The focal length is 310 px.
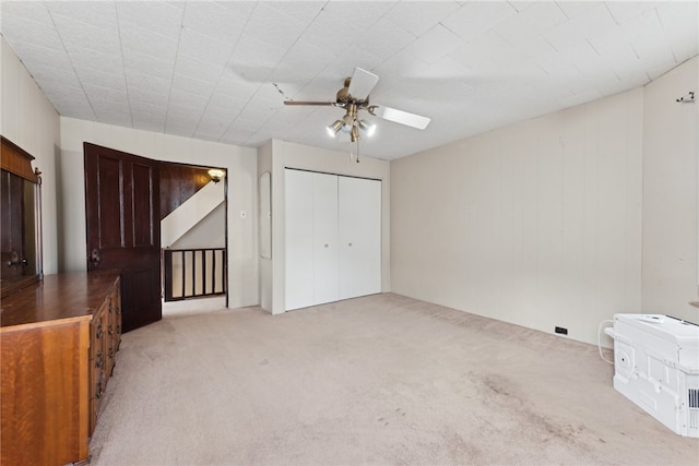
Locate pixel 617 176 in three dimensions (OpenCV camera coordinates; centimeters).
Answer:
(257, -54, 293)

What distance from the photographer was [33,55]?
7.14 ft

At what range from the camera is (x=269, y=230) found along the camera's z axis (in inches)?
173

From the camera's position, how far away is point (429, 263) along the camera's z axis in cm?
486

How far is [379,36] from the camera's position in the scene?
199cm

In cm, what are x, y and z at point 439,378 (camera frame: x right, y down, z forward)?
(72, 116, 244)

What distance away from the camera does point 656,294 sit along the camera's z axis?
8.63ft

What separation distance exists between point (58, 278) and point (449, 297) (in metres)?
4.43

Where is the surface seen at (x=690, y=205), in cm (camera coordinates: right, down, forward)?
(261, -21, 234)

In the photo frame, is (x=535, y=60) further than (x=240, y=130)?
No

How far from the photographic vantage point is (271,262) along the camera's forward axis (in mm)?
4316

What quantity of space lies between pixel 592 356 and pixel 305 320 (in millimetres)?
3051

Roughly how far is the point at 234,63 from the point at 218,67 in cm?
15

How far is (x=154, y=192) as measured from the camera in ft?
12.6

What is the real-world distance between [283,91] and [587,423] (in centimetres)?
331

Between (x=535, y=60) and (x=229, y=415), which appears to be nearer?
(x=229, y=415)

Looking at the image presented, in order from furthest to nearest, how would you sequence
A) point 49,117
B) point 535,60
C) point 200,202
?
1. point 200,202
2. point 49,117
3. point 535,60

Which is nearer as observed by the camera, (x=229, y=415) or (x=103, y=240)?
(x=229, y=415)

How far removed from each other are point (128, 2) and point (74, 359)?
6.27ft

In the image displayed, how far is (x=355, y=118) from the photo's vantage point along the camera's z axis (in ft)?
8.03

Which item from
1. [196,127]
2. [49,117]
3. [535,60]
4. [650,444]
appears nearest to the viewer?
[650,444]

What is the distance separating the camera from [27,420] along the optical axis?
1.40m

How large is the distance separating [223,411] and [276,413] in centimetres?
35
